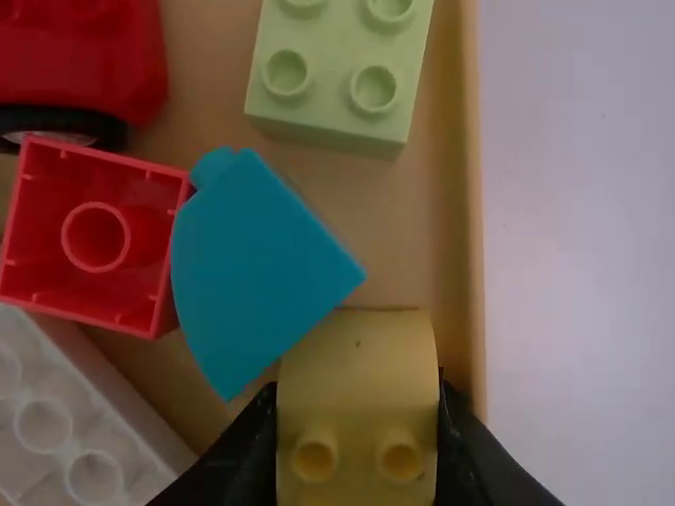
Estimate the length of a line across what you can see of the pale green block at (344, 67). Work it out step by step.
Actual span ≈ 3.1 cm
Edge pixels: (254, 51), (417, 80)
Apparent span = √((417 − 254)² + (80 − 51)²) = 166 px
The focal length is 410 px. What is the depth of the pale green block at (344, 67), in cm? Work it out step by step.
Depth = focal length × actual span / apparent span = 410 × 3.1 / 166 = 7.7 cm
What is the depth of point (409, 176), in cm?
9.6
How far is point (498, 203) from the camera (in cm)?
9.9
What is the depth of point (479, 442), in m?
0.066
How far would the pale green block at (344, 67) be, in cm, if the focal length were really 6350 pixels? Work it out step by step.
Depth = focal length × actual span / apparent span = 6350 × 3.1 / 166 = 118.6 cm
